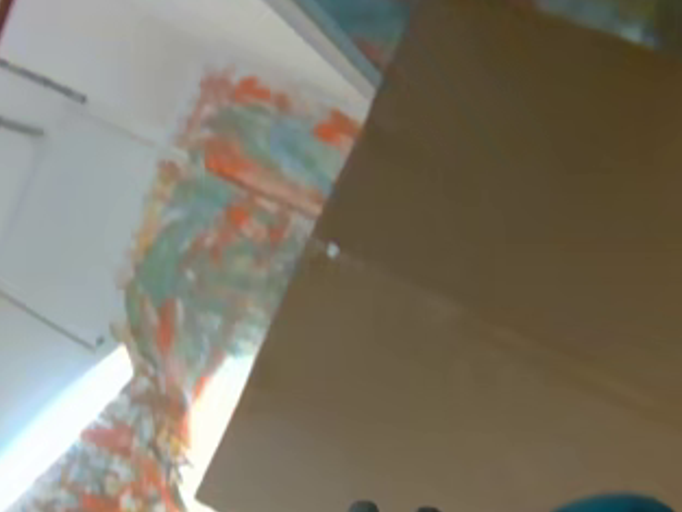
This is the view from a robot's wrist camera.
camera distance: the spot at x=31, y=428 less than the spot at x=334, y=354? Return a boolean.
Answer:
False
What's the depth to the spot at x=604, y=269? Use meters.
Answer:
0.86
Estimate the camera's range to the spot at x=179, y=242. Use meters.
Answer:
2.78
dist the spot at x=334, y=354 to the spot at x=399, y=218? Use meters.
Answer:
0.20
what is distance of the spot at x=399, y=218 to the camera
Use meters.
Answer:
0.96
